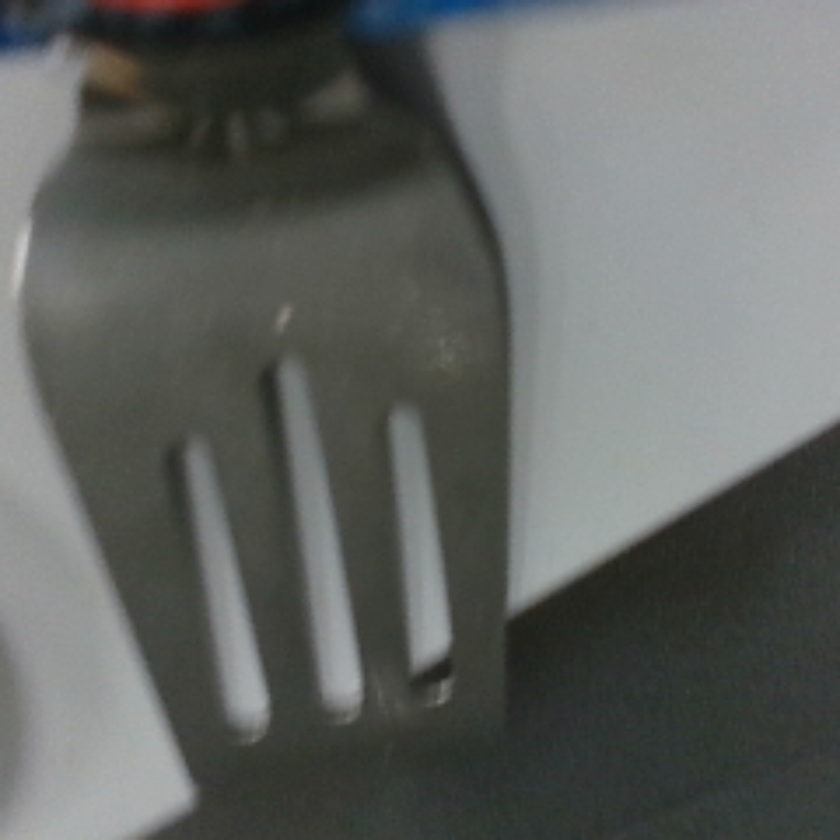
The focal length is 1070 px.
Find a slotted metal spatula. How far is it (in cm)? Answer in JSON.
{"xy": [225, 267], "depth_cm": 7.9}
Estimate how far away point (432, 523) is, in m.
0.117
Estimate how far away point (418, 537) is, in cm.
11.9
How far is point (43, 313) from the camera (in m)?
0.080
